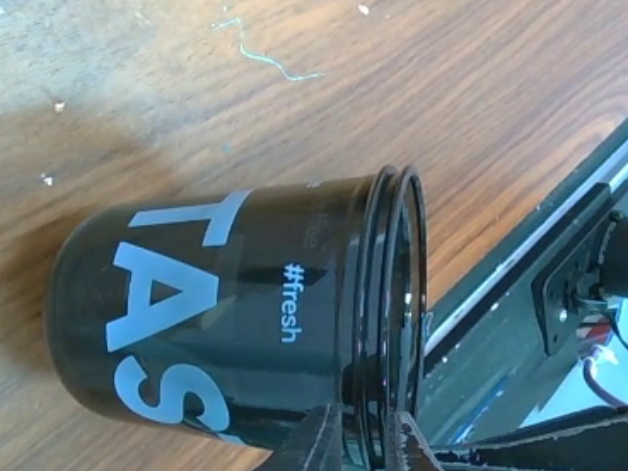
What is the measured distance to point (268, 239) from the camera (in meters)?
0.167

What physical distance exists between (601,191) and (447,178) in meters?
0.204

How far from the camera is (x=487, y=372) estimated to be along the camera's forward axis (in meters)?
0.423

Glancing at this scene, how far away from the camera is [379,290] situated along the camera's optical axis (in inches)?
5.90

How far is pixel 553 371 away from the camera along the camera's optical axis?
1.619 ft

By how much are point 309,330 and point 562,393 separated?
1.398 feet

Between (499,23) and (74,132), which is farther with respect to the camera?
(499,23)

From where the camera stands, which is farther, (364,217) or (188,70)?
(188,70)

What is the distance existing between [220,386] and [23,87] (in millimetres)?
106

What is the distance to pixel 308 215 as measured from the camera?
168mm

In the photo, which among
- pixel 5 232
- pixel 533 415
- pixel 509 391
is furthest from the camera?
pixel 533 415

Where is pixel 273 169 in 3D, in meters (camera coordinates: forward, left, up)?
(0.274, 0.015, 0.026)

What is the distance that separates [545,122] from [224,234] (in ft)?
1.027

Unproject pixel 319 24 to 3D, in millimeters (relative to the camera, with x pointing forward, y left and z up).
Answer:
(278, -3, 84)

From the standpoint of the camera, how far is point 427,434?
386mm

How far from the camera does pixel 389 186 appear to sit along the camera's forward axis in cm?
16.8

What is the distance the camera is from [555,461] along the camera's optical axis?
0.143 metres

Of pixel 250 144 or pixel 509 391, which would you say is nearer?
pixel 250 144

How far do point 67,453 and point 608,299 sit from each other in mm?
412

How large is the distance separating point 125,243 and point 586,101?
1.247 feet

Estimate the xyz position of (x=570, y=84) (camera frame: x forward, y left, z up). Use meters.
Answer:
(0.441, -0.172, 0.102)

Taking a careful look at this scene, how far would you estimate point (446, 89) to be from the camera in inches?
13.52

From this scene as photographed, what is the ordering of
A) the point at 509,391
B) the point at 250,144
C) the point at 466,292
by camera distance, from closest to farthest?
the point at 250,144 < the point at 466,292 < the point at 509,391
